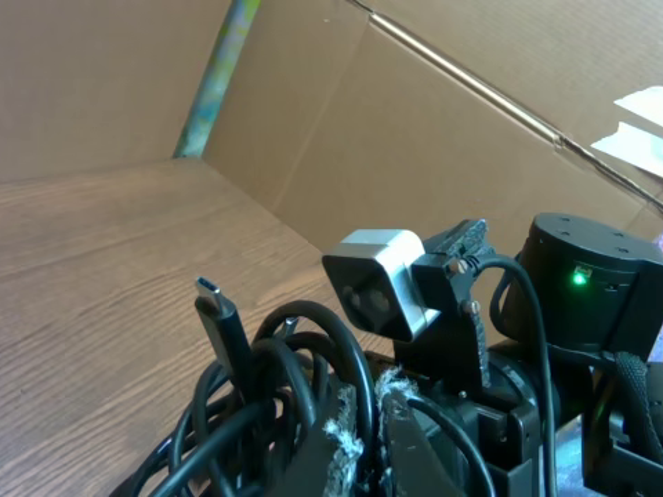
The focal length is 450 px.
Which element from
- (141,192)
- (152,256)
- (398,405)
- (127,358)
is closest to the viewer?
(398,405)

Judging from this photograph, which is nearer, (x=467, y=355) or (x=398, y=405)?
(x=398, y=405)

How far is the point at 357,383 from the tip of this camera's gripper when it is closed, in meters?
0.006

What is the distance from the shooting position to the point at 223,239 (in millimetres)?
827

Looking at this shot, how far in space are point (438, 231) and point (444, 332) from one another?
656 millimetres

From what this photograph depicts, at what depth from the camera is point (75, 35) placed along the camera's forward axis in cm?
64.1

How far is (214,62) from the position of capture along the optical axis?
890mm

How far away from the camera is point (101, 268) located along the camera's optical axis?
25.63 inches

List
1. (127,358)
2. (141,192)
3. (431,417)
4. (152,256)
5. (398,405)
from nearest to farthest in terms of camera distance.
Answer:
(398,405), (431,417), (127,358), (152,256), (141,192)

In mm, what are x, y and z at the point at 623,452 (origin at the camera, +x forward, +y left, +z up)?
(190, -133, -93)

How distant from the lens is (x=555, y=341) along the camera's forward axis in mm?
210

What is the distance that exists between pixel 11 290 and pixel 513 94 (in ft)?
2.432

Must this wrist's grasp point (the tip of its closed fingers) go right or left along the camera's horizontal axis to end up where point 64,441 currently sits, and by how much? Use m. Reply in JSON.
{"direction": "left", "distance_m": 0.266}

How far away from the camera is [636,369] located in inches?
7.86

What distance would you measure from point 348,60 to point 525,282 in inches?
27.54

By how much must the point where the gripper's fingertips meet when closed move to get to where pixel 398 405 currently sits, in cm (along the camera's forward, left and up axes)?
(-1.4, -0.4, 0.5)

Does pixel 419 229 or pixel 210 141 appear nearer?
pixel 419 229

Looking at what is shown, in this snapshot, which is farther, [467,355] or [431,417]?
[467,355]

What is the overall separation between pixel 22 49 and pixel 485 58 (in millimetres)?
643

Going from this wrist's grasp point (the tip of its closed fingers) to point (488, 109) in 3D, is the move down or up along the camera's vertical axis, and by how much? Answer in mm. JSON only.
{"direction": "up", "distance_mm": 263}

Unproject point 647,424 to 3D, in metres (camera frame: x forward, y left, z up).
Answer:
(0.193, -0.146, -0.082)

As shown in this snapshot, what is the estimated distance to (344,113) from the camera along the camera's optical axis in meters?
0.837

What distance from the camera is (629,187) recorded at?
65.5 cm

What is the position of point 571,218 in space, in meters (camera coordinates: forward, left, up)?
(0.232, -0.130, 0.016)

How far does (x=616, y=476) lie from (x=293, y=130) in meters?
0.810

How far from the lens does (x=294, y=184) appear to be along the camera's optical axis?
0.936 metres

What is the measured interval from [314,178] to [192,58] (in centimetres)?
30.6
